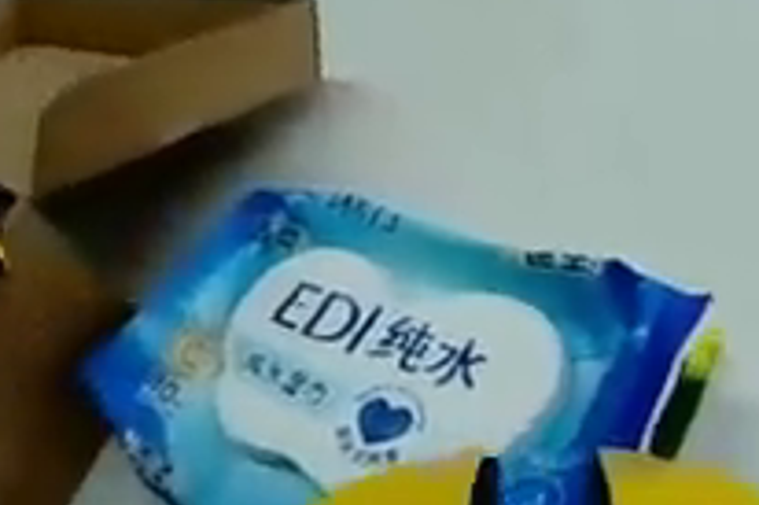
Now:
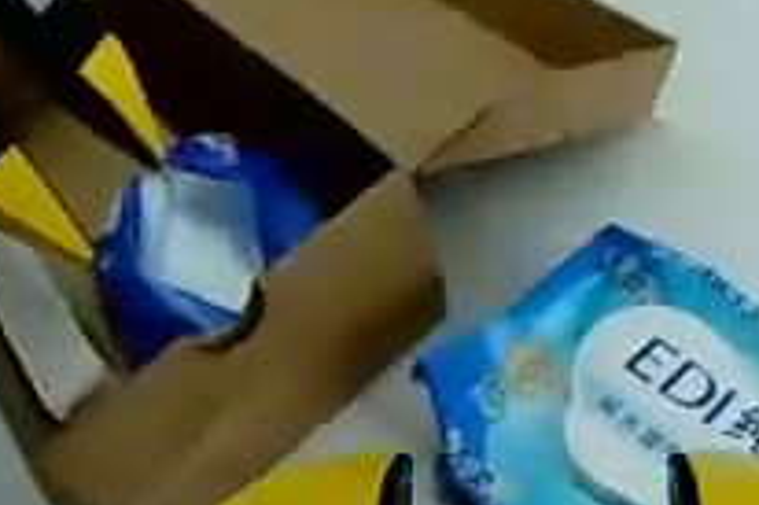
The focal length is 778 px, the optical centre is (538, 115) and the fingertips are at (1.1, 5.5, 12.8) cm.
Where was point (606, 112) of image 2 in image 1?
[254, 89]
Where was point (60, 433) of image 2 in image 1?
out of view
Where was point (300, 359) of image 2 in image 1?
[14, 402]
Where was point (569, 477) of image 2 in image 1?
[231, 447]
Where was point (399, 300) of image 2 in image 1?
[78, 328]
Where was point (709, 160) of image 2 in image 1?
[390, 98]
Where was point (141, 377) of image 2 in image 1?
out of view
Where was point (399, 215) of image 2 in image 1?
[38, 244]
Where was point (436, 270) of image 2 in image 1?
[117, 292]
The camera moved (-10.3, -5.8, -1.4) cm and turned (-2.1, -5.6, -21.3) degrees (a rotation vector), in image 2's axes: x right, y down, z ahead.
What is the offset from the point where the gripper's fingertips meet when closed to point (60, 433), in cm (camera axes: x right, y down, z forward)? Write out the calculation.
Match in image 1: out of view, so can't triangulate
Depth ~ 17.7 cm
Right of the camera ~ -13.6 cm
Down from the camera ~ 9.0 cm
Offset = (right, down, depth) - fingertips = (-13.6, 9.0, 17.7) - (1.1, 5.5, 12.8) = (-14.7, 3.5, 4.9) cm
Between the fingers? no
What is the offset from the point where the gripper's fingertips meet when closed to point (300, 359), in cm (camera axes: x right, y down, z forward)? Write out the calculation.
Match in image 1: (14, 402)
Lens distortion: too large to triangulate
Depth ~ 24.3 cm
Right of the camera ~ -8.0 cm
Down from the camera ~ 8.2 cm
Offset = (right, down, depth) - fingertips = (-8.0, 8.2, 24.3) - (1.1, 5.5, 12.8) = (-9.1, 2.7, 11.5) cm
Between the fingers? no
